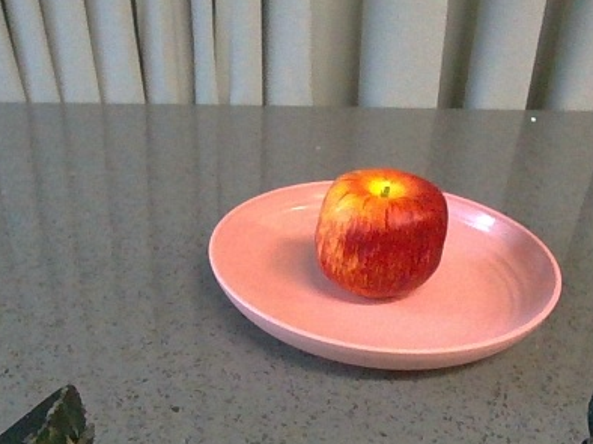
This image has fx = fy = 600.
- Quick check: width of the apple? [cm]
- about 6.7 cm
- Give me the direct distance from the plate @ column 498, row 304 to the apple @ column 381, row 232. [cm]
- about 8.6 cm
